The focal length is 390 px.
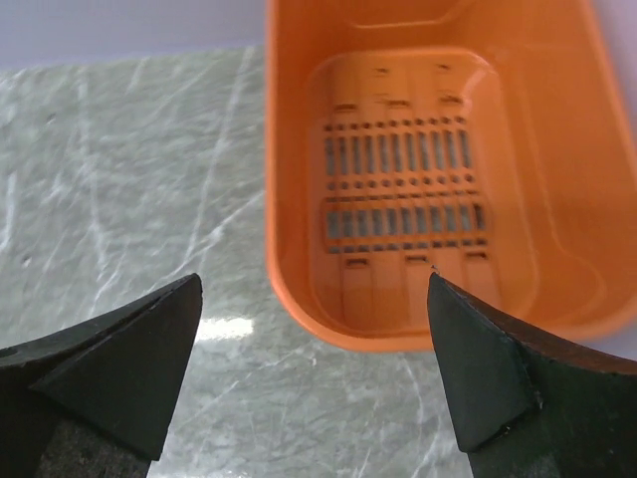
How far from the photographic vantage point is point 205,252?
45.7 cm

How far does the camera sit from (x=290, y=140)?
37.1 centimetres

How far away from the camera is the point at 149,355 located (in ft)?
0.352

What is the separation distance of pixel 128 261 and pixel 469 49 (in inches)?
19.12

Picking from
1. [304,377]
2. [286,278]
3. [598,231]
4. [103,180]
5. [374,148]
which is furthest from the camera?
[103,180]

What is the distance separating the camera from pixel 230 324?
431 mm

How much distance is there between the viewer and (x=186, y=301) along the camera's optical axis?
0.135 metres

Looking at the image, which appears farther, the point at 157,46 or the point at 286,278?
the point at 157,46

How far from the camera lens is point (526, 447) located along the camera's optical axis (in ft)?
0.249

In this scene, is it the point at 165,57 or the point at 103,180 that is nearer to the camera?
the point at 103,180

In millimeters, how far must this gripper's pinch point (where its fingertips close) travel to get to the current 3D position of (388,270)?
279

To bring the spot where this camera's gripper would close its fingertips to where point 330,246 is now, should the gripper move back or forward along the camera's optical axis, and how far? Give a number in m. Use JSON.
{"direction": "forward", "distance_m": 0.278}

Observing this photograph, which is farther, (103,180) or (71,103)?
(71,103)

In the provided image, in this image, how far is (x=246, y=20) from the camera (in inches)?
19.98

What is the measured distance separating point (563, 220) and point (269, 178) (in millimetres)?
280

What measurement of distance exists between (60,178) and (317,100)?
13.51 inches

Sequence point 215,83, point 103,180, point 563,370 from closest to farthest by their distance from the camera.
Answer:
point 563,370
point 103,180
point 215,83

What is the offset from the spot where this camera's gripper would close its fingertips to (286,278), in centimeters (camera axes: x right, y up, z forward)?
(-2.4, -1.2, 13.8)

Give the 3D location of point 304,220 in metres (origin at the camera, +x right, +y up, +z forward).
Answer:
(-0.024, 0.018, 0.424)

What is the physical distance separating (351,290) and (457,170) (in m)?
0.185

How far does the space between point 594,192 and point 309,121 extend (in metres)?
0.302

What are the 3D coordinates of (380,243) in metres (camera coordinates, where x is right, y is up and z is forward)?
(0.059, -0.007, 0.428)

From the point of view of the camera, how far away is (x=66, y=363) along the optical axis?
0.243 feet

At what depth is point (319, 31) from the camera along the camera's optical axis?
0.446 meters

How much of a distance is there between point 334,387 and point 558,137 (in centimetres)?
33.1

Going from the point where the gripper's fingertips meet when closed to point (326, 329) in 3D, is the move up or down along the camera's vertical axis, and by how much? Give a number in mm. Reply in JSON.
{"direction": "down", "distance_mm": 41}

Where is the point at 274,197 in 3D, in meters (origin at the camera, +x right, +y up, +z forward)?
(-0.038, 0.029, 0.289)
